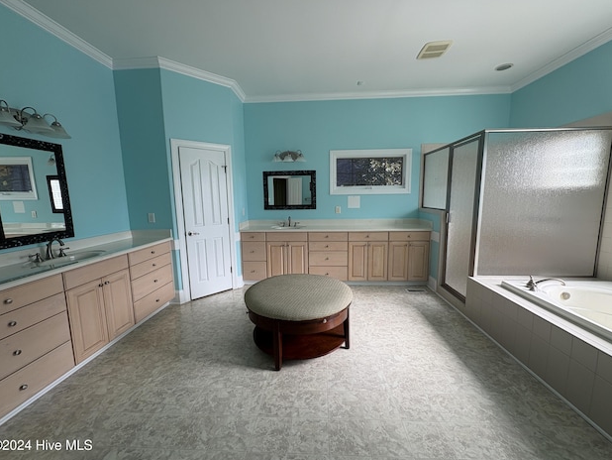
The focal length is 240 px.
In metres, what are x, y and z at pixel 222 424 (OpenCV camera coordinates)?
(-0.50, 1.15, 1.42)

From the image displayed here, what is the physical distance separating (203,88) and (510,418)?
13.5 ft

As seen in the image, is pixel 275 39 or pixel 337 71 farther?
pixel 337 71

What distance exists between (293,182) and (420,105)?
2.25m

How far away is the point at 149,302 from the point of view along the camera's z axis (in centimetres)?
259

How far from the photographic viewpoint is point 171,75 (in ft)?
9.02

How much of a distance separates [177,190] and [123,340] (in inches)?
64.8

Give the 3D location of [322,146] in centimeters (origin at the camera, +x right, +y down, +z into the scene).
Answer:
(26, -132, 377)

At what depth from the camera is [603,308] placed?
2022mm

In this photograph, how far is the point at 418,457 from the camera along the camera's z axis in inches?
47.9

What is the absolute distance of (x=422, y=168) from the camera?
3.72m

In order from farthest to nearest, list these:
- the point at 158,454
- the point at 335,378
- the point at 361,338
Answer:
the point at 361,338
the point at 335,378
the point at 158,454

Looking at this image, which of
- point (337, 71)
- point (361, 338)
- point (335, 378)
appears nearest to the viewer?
point (335, 378)

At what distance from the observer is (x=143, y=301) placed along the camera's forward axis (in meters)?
2.51

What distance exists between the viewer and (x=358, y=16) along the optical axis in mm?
2031

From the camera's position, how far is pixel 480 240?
243 cm

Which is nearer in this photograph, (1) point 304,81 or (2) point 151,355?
(2) point 151,355

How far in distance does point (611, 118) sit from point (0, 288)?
16.0ft

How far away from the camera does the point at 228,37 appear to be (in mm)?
2290

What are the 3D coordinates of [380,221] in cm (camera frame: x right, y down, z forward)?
(121, -14, 386)

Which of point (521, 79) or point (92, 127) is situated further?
point (521, 79)

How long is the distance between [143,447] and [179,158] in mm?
2630

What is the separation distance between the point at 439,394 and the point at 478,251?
1.51 metres
